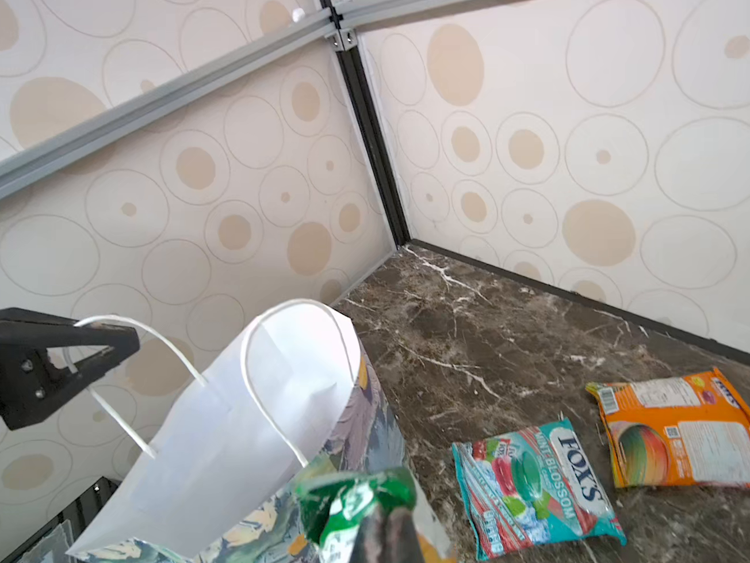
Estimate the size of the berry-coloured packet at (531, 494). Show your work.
True size ≈ 14.3 cm
Opposite edges: (466, 508), (598, 481)
Size in the image = sqrt((598 - 466)^2 + (508 - 481)^2) = 135 px
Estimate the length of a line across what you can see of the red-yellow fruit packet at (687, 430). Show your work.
True size ≈ 11.6 cm
Opposite edges: (681, 377), (693, 484)
Size in the image = sqrt((693 - 681)^2 + (484 - 377)^2) = 108 px
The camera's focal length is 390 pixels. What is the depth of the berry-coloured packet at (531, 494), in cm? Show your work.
Distance from the camera = focal length * true size / size in the image = 390 * 14.3 / 135 = 41.3 cm
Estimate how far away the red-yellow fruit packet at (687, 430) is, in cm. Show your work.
Distance from the camera = focal length * true size / size in the image = 390 * 11.6 / 108 = 41.9 cm
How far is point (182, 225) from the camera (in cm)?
61.8
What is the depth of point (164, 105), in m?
0.529
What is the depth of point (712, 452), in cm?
40.0
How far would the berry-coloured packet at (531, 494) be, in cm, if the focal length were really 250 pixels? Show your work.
Distance from the camera = focal length * true size / size in the image = 250 * 14.3 / 135 = 26.5 cm
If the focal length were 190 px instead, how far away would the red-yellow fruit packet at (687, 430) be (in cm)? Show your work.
Distance from the camera = focal length * true size / size in the image = 190 * 11.6 / 108 = 20.4 cm
